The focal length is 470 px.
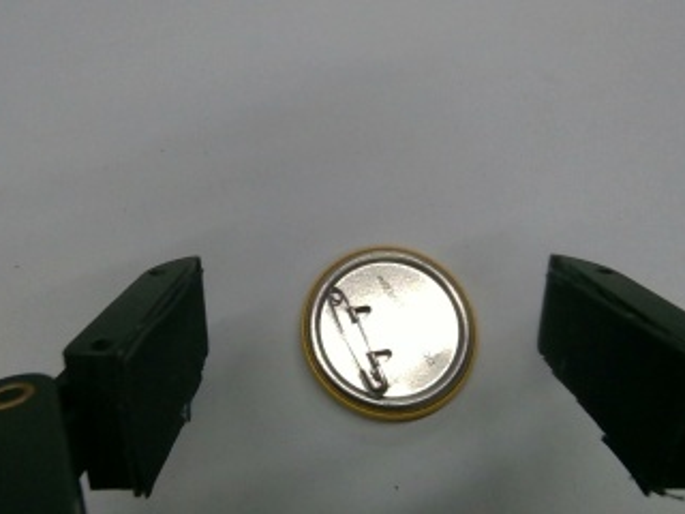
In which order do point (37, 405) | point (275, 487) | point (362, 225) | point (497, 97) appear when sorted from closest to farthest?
point (37, 405) → point (275, 487) → point (362, 225) → point (497, 97)

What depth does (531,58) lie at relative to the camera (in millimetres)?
162

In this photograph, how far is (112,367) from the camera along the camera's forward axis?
0.060 m

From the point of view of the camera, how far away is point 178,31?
16.0 cm

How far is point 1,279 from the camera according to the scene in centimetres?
12.2

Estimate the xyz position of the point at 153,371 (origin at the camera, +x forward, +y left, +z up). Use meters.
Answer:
(0.069, 0.029, -0.017)

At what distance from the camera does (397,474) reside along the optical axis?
0.355 ft

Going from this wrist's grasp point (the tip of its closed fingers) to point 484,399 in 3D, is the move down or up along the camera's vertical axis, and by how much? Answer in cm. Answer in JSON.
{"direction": "down", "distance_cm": 2.8}

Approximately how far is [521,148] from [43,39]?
165 mm

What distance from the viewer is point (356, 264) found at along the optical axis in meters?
0.124

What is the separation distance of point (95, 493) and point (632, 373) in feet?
0.323

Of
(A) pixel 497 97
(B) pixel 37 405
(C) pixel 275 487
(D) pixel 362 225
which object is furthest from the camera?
(A) pixel 497 97

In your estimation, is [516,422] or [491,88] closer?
[516,422]

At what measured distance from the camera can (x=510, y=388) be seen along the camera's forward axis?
0.385 ft

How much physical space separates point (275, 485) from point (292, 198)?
0.076 m

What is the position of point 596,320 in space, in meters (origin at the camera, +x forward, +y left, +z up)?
(0.078, -0.042, -0.010)

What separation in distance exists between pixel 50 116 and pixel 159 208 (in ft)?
0.170

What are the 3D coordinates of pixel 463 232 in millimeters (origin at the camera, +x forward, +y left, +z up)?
(134, -34, 7)

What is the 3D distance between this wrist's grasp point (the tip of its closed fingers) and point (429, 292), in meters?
0.019

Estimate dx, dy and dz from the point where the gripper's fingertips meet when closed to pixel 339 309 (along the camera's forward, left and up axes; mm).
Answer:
(5, 6, -6)

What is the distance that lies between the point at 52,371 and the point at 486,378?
0.109 m

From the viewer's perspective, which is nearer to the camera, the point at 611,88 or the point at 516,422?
the point at 516,422

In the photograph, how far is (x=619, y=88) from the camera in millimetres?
158

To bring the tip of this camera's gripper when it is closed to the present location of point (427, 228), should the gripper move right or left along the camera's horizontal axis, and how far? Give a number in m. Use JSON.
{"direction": "right", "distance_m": 0.019}

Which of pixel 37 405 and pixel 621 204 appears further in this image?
pixel 621 204

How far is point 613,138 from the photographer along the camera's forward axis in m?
0.150

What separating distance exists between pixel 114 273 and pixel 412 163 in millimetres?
91
